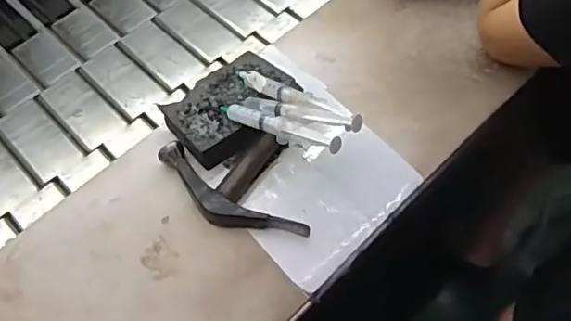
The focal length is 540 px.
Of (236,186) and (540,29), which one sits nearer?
(236,186)

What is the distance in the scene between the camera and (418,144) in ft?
1.90

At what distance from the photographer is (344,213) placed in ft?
1.78

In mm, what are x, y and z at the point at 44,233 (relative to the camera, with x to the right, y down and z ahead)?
(-240, 73, 542)

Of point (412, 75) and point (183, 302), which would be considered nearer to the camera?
point (183, 302)

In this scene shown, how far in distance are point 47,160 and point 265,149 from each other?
27.6cm

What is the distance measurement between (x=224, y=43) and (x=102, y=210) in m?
0.30

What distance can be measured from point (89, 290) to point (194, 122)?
192 mm

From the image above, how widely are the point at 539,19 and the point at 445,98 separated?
357 millimetres

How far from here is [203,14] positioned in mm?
774

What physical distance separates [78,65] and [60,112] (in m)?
0.08

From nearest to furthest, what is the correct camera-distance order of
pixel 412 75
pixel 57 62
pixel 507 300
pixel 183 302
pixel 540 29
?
pixel 183 302, pixel 412 75, pixel 57 62, pixel 540 29, pixel 507 300

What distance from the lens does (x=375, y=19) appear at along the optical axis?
0.68m

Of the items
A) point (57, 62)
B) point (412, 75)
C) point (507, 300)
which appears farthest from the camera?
point (507, 300)

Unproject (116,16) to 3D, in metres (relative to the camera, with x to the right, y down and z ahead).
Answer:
(-0.242, -0.206, 0.777)

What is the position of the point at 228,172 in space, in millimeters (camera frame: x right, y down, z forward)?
(-60, 12, 567)

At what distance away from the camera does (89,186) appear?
0.57 meters

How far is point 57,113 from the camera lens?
0.69 metres

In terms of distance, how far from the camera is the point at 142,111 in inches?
27.16

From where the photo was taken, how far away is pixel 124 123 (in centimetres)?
68.5

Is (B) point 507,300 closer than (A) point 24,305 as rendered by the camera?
No

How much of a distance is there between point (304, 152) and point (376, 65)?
0.15m

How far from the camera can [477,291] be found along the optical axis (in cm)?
113.9
